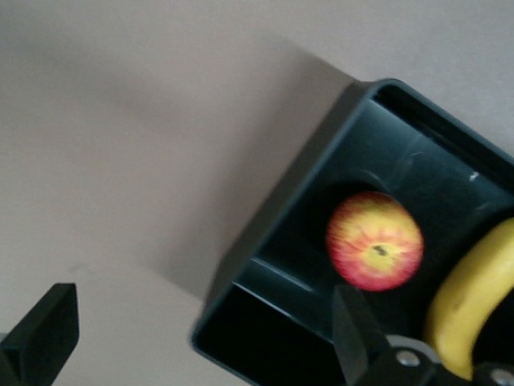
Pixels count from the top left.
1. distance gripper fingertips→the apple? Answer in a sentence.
The gap between the jaw tips and the apple is about 199 mm.
